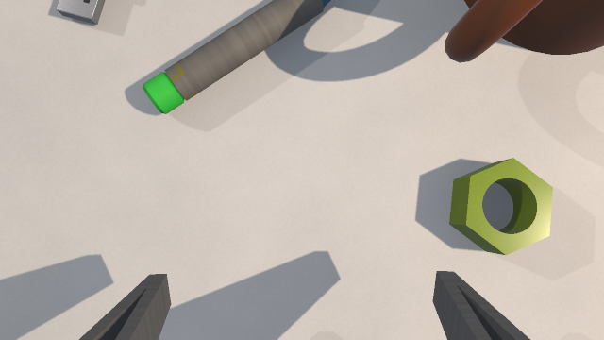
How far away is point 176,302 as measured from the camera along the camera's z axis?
0.137m

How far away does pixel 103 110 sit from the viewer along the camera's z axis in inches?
5.60

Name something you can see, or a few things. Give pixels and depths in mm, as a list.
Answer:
- nut (525, 207): 137 mm
- marker (229, 51): 135 mm

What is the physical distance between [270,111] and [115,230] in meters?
0.063

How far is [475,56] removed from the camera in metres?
0.108

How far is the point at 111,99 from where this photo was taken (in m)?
0.143

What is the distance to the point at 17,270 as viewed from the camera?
0.446 feet

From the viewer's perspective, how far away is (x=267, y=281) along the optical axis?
0.455 ft

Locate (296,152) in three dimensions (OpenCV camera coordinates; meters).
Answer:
(-0.002, -0.006, 0.143)

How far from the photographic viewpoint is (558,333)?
0.140 m

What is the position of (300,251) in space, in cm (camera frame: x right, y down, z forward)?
(0.0, 2.6, 14.0)

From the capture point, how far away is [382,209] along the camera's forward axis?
0.467 feet

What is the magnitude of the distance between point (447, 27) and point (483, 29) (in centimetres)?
5.8

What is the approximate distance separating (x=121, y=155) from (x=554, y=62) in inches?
5.93
